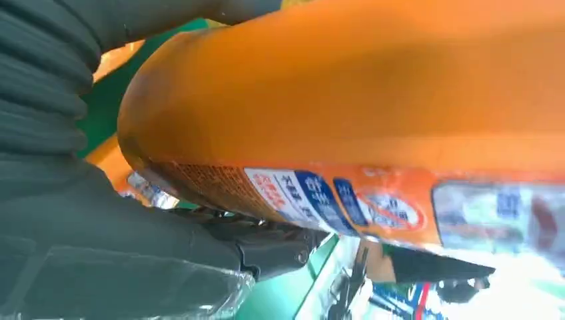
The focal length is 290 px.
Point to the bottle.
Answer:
[373,113]

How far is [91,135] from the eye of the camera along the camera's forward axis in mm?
253
